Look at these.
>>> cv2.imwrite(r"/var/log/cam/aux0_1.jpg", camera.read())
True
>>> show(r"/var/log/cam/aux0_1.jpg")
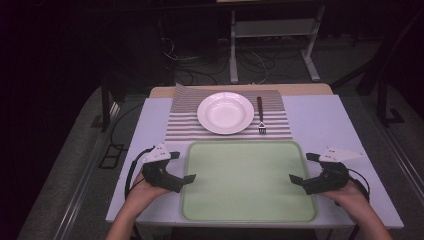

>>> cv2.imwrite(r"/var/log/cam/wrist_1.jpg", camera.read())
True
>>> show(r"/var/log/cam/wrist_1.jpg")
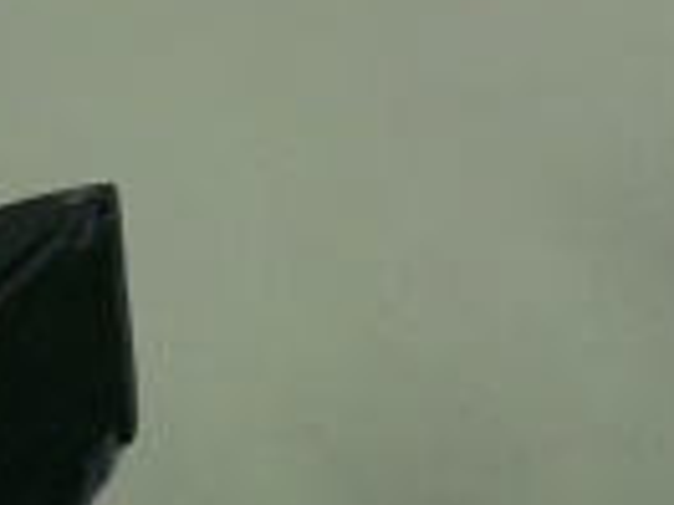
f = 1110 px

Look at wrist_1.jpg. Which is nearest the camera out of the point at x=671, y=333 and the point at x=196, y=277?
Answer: The point at x=671, y=333 is nearer the lens.
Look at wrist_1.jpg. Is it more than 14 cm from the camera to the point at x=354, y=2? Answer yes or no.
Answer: Yes
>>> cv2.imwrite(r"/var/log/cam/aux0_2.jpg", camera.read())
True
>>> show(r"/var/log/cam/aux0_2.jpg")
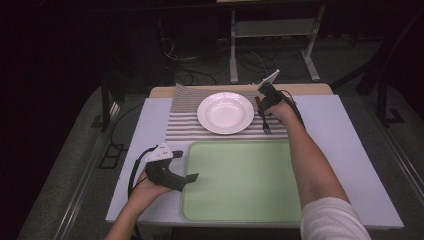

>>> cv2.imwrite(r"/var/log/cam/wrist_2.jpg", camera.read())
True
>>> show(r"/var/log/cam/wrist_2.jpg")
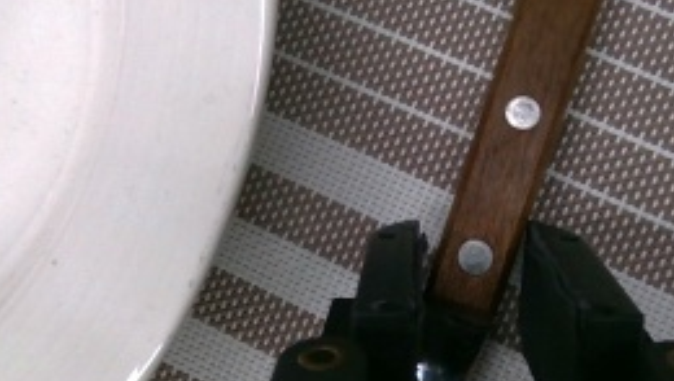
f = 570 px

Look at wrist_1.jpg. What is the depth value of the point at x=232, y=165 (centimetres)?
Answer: Roughly 20.8 cm.
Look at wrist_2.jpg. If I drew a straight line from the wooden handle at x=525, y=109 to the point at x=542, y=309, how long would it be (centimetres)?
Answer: Roughly 3.3 cm in a straight line.
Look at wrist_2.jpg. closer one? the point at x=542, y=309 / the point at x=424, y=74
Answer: The point at x=542, y=309 is nearer the lens.
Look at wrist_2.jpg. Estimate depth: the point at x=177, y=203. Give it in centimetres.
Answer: Approximately 9.4 cm.
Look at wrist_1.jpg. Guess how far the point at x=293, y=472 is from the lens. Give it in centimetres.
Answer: Looks like 17.0 cm.
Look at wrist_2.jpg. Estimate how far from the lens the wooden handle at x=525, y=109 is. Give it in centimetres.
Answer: 9.0 cm.
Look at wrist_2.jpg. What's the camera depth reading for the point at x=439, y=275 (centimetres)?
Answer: The depth is 9.0 cm.
